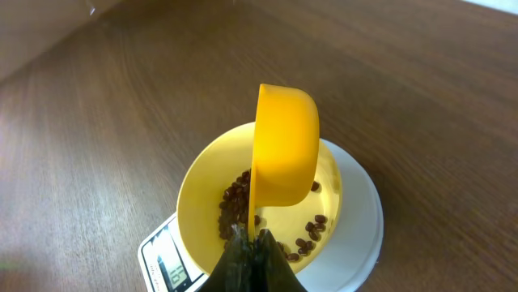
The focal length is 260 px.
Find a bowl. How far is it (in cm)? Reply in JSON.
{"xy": [223, 159], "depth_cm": 22.7}
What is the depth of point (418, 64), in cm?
29.7
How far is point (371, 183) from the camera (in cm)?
21.8
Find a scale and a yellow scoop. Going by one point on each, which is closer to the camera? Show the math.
Scale: at (337, 272), depth ≈ 18.2 cm
Yellow scoop: at (286, 134), depth ≈ 11.6 cm
Compare the depths: 11.6 < 18.2
Closer to the camera: yellow scoop
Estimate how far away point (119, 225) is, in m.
0.313
